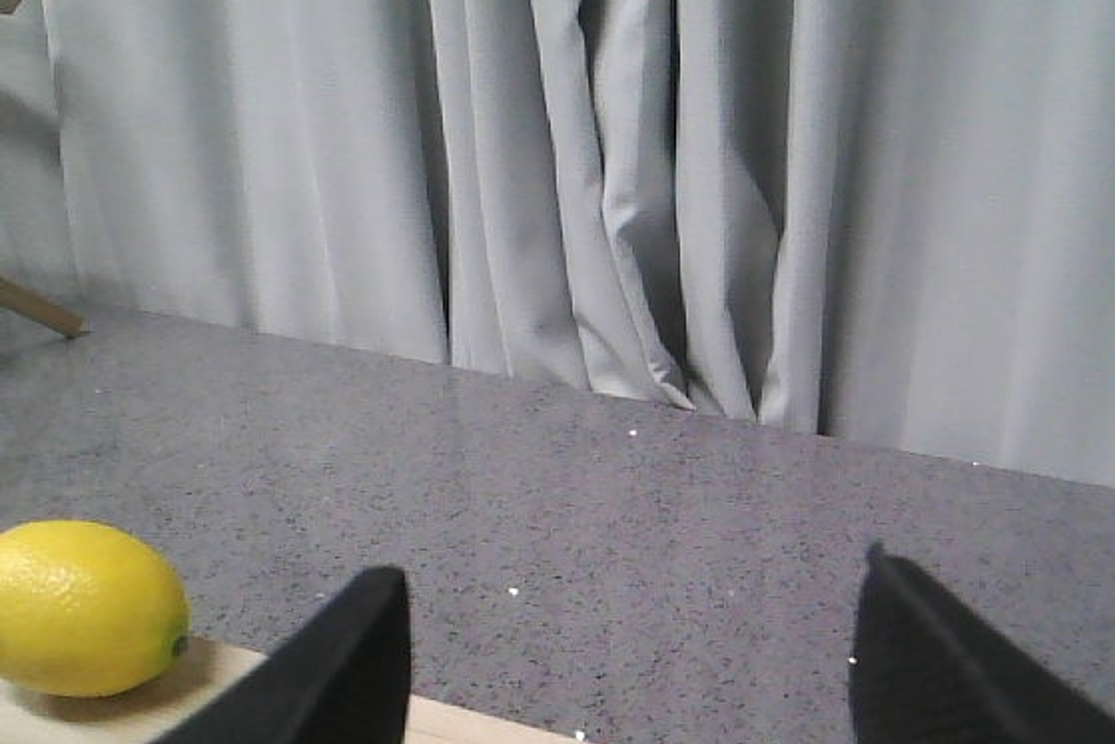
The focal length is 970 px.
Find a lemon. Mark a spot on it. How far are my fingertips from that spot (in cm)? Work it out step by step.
Where the fingertips would meet: pixel (650, 628), depth: about 11.7 cm
Lemon: pixel (94, 615), depth: about 35.6 cm
Forward = object depth - fingertip depth = 35.6 - 11.7 = 23.9 cm
Right of the fingertips: about -20.0 cm
Down from the fingertips: about 5.9 cm
Distance = sqrt(forward^2 + right^2 + down^2) = sqrt(23.9^2 + (-20.0)^2 + 5.9^2) = 31.7 cm
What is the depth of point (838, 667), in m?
0.430
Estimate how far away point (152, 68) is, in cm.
75.4
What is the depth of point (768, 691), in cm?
41.5
